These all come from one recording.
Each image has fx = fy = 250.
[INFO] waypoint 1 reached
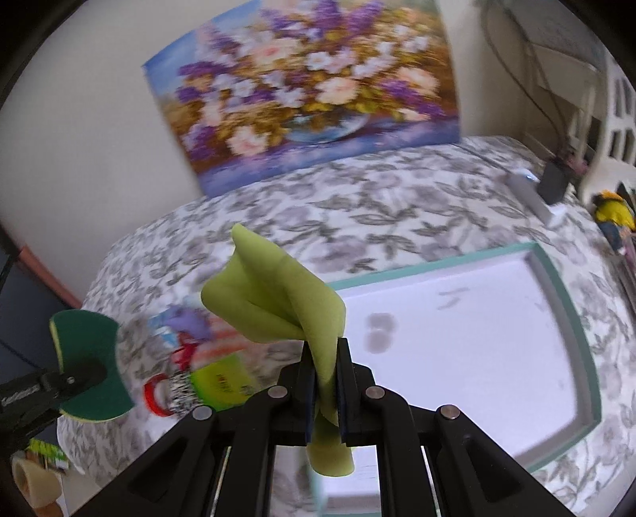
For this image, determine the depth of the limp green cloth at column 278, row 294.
4.8 inches.
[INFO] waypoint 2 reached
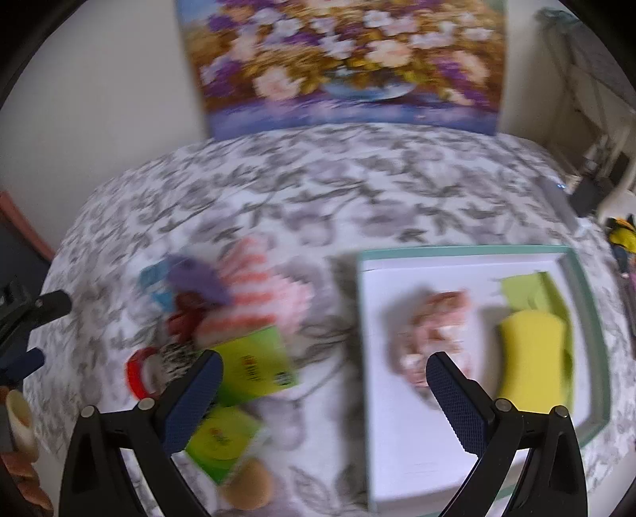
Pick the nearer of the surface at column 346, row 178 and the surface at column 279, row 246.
The surface at column 279, row 246.
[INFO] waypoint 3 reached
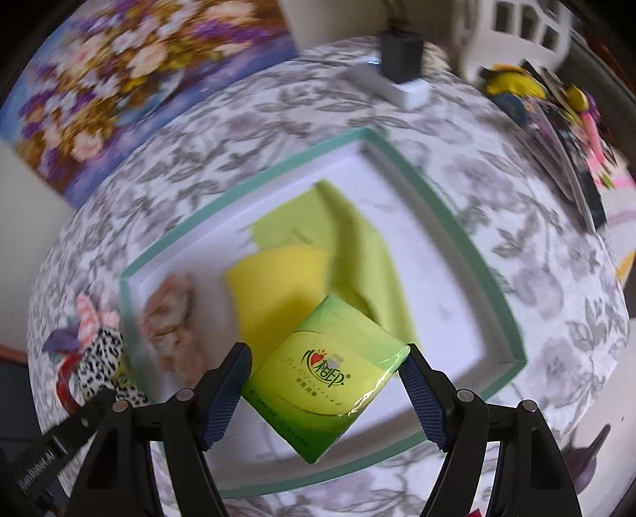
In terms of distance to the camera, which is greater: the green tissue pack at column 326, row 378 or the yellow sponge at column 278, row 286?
The yellow sponge.
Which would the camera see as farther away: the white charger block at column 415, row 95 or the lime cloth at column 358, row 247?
The white charger block.
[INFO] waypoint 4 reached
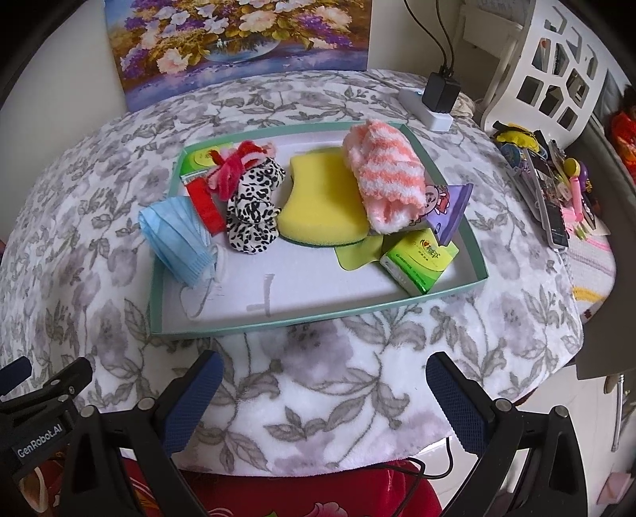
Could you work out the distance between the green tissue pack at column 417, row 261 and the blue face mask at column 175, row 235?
8.0 inches.
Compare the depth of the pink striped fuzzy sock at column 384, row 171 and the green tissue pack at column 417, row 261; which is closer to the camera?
The pink striped fuzzy sock.
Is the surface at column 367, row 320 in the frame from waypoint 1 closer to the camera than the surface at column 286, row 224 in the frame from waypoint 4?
No.
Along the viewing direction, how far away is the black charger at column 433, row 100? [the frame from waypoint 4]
11.2 inches.
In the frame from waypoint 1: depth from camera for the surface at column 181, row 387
8.8 inches.
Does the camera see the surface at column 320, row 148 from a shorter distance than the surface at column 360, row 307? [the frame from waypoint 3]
No.
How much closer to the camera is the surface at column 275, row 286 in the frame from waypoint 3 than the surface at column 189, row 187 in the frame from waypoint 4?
1.0 inches.
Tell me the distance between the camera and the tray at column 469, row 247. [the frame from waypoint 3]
5.8 inches.
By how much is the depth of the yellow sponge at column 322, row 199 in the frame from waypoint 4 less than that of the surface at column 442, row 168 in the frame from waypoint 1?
6.4 inches.
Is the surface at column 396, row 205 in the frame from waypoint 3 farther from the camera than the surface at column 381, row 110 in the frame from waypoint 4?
No.
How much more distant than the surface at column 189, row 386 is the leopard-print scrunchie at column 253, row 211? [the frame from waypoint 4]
4.5 inches.
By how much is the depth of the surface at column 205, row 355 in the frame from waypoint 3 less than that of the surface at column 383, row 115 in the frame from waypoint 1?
7.8 inches.
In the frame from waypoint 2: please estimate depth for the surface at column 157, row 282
7.6 inches.
